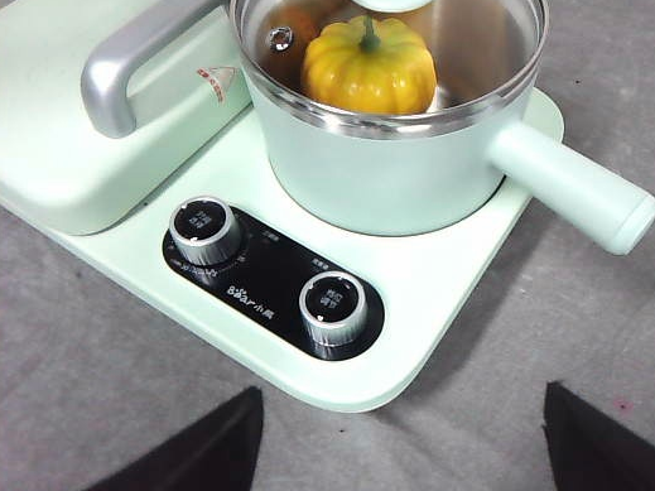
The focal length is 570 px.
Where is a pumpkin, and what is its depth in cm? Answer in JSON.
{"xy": [369, 67], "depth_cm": 32.3}
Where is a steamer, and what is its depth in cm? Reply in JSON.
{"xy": [380, 167], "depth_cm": 27.4}
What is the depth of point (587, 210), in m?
0.26
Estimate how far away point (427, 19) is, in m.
0.34
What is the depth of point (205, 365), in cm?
34.0
